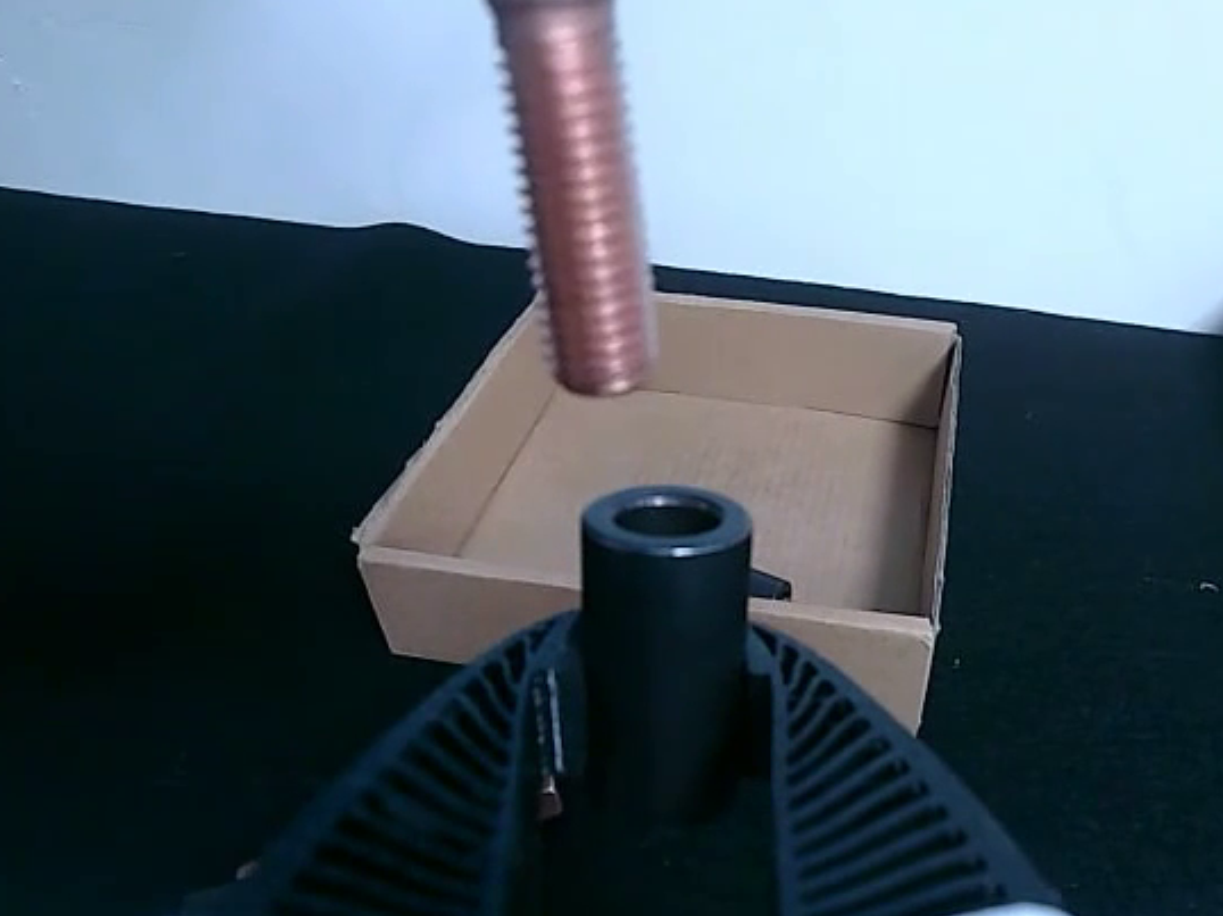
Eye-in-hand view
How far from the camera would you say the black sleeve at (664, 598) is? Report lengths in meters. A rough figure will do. roughly 0.11 m
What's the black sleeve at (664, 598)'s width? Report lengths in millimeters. roughly 19 mm
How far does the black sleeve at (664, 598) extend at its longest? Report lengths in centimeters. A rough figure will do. roughly 4 cm
